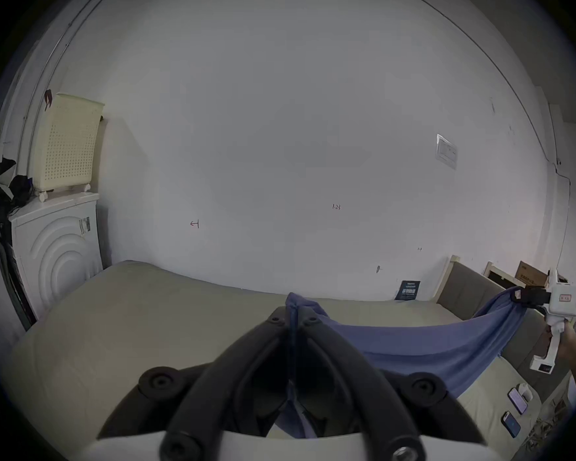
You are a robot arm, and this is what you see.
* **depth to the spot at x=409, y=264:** 94.5 cm
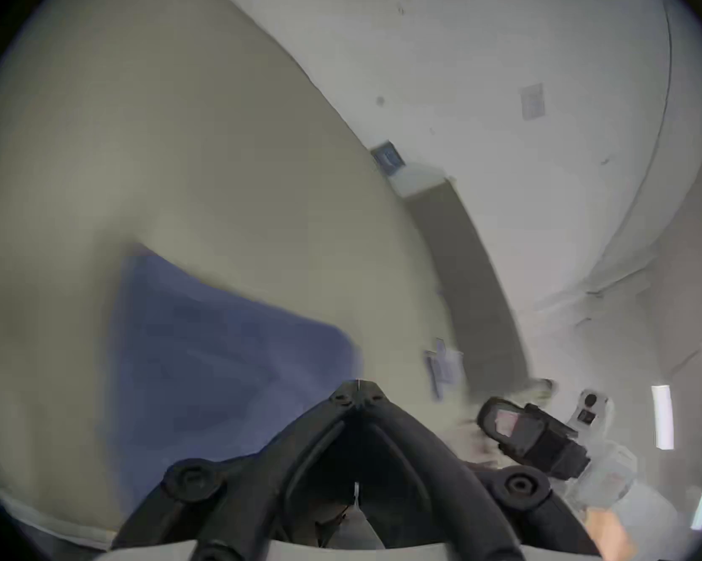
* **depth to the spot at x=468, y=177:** 127.2 cm
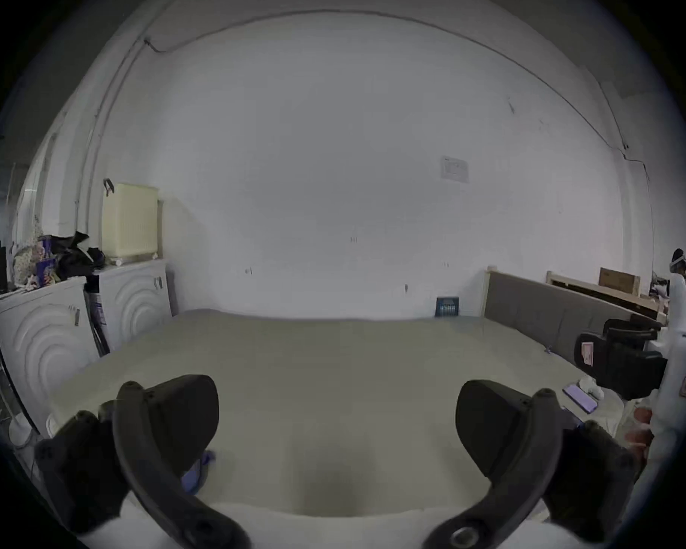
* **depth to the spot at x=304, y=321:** 119.5 cm
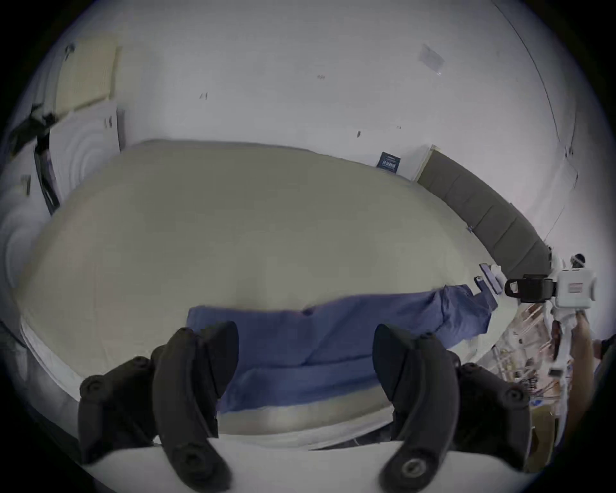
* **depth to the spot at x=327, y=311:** 29.0 cm
